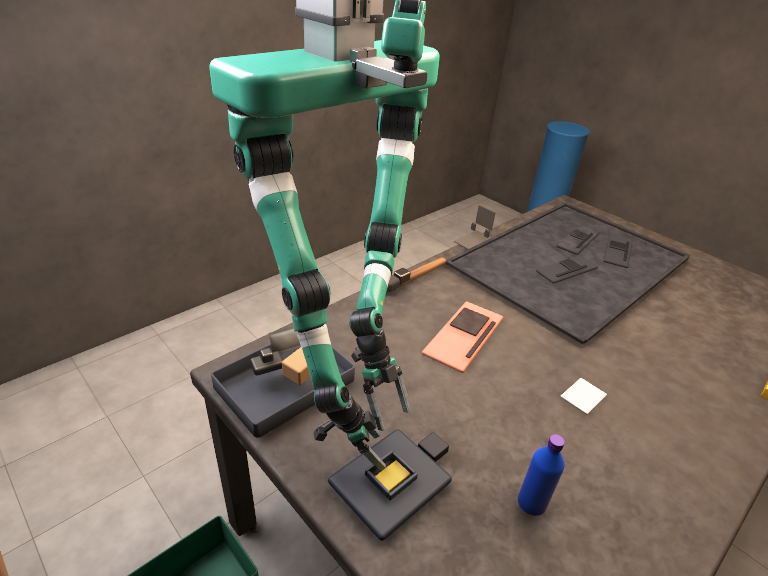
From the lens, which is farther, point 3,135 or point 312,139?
point 312,139

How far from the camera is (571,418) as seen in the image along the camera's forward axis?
4.859ft

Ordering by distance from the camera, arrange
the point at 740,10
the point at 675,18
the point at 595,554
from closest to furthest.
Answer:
the point at 595,554
the point at 740,10
the point at 675,18

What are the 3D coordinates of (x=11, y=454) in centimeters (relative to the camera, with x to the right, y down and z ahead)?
(-155.0, 69.3, 214.7)

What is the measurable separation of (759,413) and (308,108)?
1.56 metres

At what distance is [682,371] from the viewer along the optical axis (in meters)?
1.67

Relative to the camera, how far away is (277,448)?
4.378 ft

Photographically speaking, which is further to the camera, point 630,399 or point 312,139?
point 312,139

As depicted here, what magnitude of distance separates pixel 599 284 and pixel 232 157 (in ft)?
6.25

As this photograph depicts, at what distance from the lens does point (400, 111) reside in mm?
1267

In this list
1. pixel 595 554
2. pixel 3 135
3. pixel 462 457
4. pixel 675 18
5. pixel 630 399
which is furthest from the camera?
pixel 675 18

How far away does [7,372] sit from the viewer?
2.44 m

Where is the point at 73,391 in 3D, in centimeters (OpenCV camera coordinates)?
(-146.8, 48.9, 244.0)

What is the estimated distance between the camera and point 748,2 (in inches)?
107.21

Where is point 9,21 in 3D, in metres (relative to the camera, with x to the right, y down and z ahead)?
(-1.344, -0.957, 1.852)

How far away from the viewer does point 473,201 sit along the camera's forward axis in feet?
14.43

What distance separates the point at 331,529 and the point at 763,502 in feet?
6.71

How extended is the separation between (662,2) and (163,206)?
9.949 feet

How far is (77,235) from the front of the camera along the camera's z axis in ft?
7.75

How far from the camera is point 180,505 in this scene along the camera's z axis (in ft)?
6.61

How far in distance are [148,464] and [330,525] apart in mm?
1314

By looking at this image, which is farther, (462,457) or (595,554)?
(462,457)

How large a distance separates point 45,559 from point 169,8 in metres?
2.19
